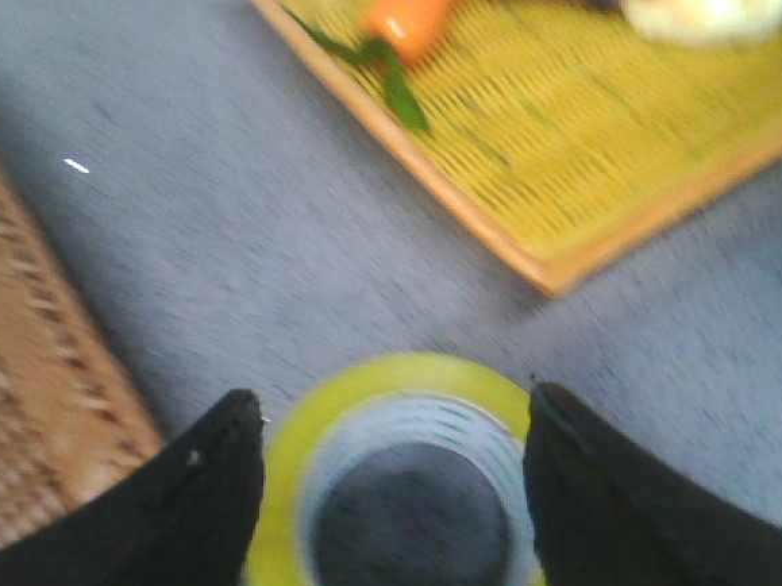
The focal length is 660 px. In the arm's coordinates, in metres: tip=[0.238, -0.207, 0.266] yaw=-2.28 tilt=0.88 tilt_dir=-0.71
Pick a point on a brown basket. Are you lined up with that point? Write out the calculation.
Brown basket: pixel (57, 427)
Where the gripper would land if lowered vertically: (373, 570)
Gap right in the picture ≈ -0.118 m
Gap up in the picture ≈ 0.042 m
Picture right, in the arm's axes = (cos(yaw), sin(yaw)) = (cos(-2.28), sin(-2.28)) = (-0.651, -0.759)
Picture up, in the arm's axes = (-sin(yaw), cos(yaw)) = (0.759, -0.651)
Move = gap right · picture right + gap up · picture up = -0.118 · (-0.651, -0.759) + 0.042 · (0.759, -0.651) = (0.109, 0.062) m
Goal = tip + move = (0.238, -0.207) + (0.109, 0.062) = (0.347, -0.145) m
Distance to move = √(0.109² + 0.062²) = 0.125 m
Lined up (within 0.02 m)? 0.125 ≥ 0.02, so no
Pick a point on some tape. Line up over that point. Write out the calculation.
Tape: pixel (312, 447)
Where the gripper would land if lowered vertically: (373, 570)
Gap right in the picture ≈ -0.024 m
Gap up in the picture ≈ 0.034 m
Picture right, in the arm's axes = (cos(yaw), sin(yaw)) = (cos(-2.28), sin(-2.28)) = (-0.651, -0.759)
Picture up, in the arm's axes = (-sin(yaw), cos(yaw)) = (0.759, -0.651)
Move = gap right · picture right + gap up · picture up = -0.024 · (-0.651, -0.759) + 0.034 · (0.759, -0.651) = (0.041, -0.004) m
Goal = tip + move = (0.238, -0.207) + (0.041, -0.004) = (0.279, -0.211) m
Distance to move = √(0.041² + (-0.004)²) = 0.041 m
Lined up to begin with (within 0.02 m)? 0.041 ≥ 0.02, so no
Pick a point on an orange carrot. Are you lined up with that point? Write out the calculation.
Orange carrot: pixel (411, 12)
Where the gripper would land if lowered vertically: (373, 570)
Gap right in the picture ≈ 0.011 m
Gap up in the picture ≈ 0.274 m
Picture right, in the arm's axes = (cos(yaw), sin(yaw)) = (cos(-2.28), sin(-2.28)) = (-0.651, -0.759)
Picture up, in the arm's axes = (-sin(yaw), cos(yaw)) = (0.759, -0.651)
Move = gap right · picture right + gap up · picture up = 0.011 · (-0.651, -0.759) + 0.274 · (0.759, -0.651) = (0.201, -0.187) m
Goal = tip + move = (0.238, -0.207) + (0.201, -0.187) = (0.439, -0.394) m
Distance to move = √(0.201² + (-0.187)²) = 0.275 m
Lined up (within 0.02 m)? 0.275 ≥ 0.02, so no
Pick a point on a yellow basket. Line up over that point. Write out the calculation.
Yellow basket: pixel (578, 134)
Where the gripper would land if lowered vertically: (373, 570)
Gap right in the picture ≈ 0.104 m
Gap up in the picture ≈ 0.220 m
Picture right, in the arm's axes = (cos(yaw), sin(yaw)) = (cos(-2.28), sin(-2.28)) = (-0.651, -0.759)
Picture up, in the arm's axes = (-sin(yaw), cos(yaw)) = (0.759, -0.651)
Move = gap right · picture right + gap up · picture up = 0.104 · (-0.651, -0.759) + 0.220 · (0.759, -0.651) = (0.099, -0.222) m
Goal = tip + move = (0.238, -0.207) + (0.099, -0.222) = (0.337, -0.429) m
Distance to move = √(0.099² + (-0.222)²) = 0.243 m
Lined up to begin with (within 0.02 m)? 0.243 ≥ 0.02, so no
